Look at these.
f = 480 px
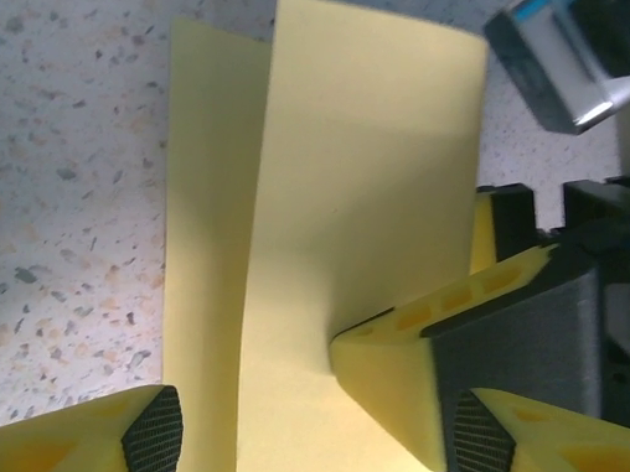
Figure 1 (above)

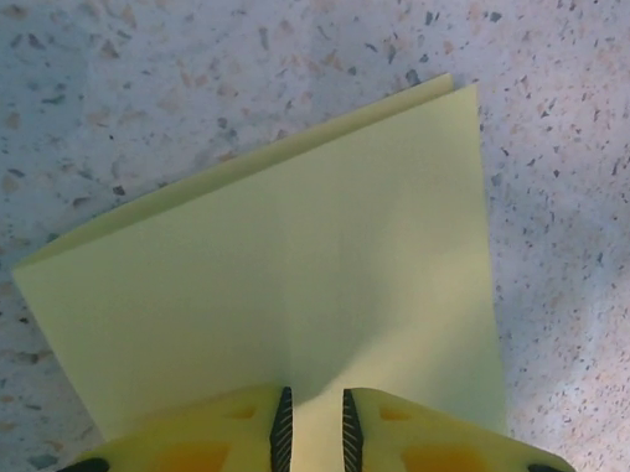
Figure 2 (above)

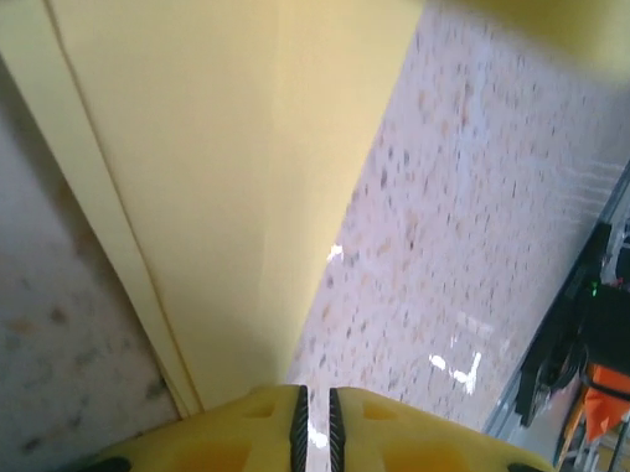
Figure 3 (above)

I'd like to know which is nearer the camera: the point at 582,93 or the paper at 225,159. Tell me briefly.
The paper at 225,159 is closer.
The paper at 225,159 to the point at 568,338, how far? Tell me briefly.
They're about 352 mm apart.
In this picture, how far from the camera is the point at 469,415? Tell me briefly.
The point at 469,415 sits about 233 mm away.
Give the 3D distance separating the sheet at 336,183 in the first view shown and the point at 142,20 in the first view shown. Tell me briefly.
Straight line: 68 mm.
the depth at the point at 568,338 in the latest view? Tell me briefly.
The point at 568,338 in the latest view sits about 348 mm away.
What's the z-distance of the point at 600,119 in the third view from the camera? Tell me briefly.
Estimated at 300 mm.
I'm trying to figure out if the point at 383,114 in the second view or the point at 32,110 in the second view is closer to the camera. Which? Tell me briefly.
Looks like the point at 32,110 in the second view.
